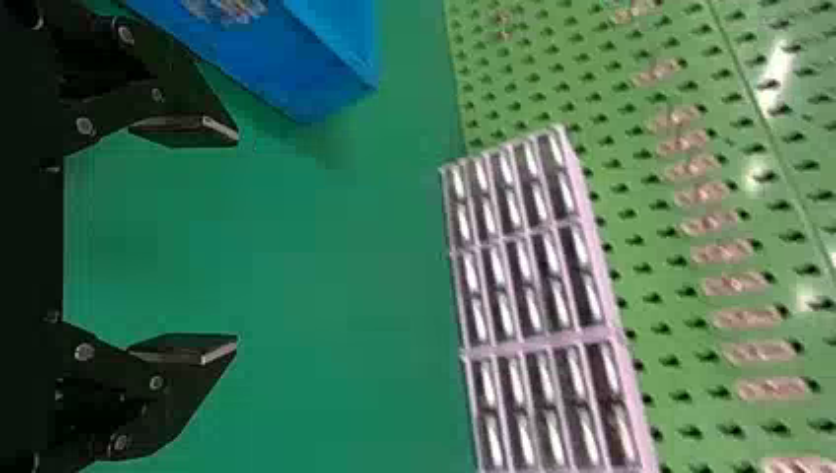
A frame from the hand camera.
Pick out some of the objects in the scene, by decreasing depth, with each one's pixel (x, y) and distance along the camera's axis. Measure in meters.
green perforated board: [702, 133], 0.705 m
blue plastic bin: [310, 60], 0.385 m

